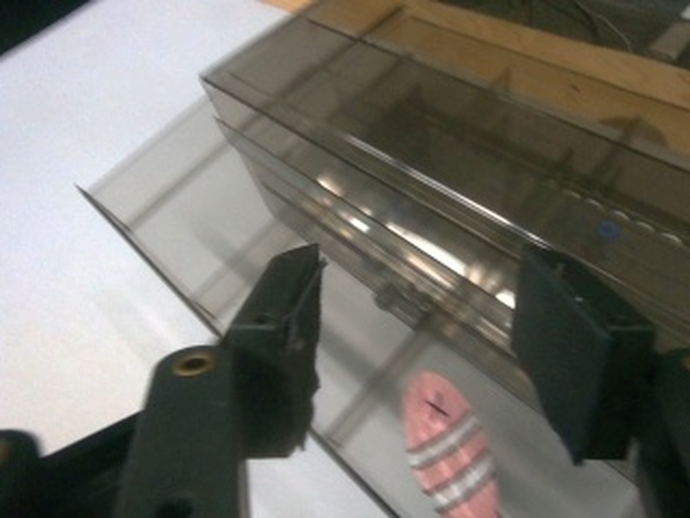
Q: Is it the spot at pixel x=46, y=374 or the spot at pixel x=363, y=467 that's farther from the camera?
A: The spot at pixel x=46, y=374
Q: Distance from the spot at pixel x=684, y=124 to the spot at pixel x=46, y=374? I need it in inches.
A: 13.8 in
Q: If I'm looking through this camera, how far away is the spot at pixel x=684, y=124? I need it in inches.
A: 7.7 in
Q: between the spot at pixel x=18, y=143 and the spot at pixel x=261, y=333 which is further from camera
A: The spot at pixel x=18, y=143
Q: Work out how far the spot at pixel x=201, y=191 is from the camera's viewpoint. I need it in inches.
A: 13.0 in
